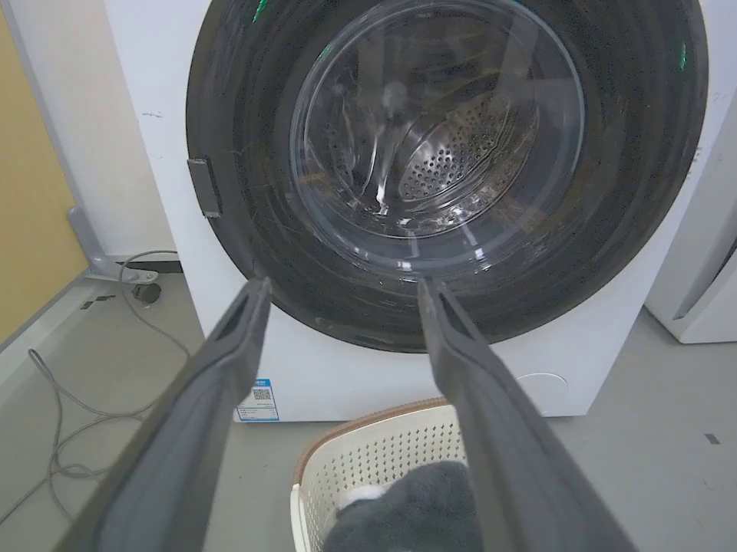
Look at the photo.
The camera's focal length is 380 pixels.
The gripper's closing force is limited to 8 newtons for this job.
Distance to the spot at (708, 220) exceeds distance to the spot at (284, 349) by how much in centimeters?
Roughly 17.5 cm.
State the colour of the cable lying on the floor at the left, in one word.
Grey
Give me the depth of the washing machine at (161, 174). (Unit: centimeters)
39.3 cm or so.
At what distance from the camera does the cream laundry basket at (371, 452) appear in centimeters?
Somewhere near 53.1 cm.
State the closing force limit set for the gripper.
The gripper's closing force is limited to 8 newtons.
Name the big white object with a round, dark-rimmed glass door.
A washing machine
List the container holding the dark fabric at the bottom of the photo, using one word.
Basket
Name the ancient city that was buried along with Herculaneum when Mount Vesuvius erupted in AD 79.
The city was Pompeii.
